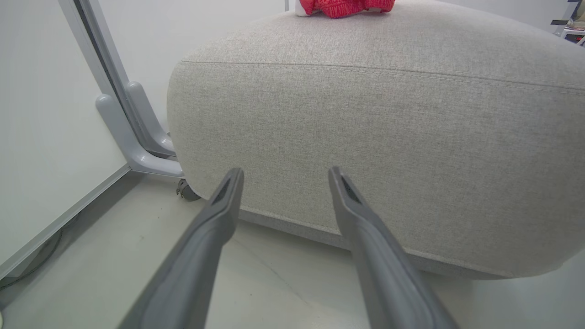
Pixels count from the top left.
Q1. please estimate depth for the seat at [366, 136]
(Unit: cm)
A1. 22.0

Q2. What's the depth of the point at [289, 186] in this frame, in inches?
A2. 11.4

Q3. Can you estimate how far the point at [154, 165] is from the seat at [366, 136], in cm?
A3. 51.4

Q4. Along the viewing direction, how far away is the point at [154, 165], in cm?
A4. 53.3

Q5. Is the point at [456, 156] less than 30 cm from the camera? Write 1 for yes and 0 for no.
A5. 1

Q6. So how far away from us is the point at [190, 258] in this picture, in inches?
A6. 2.5

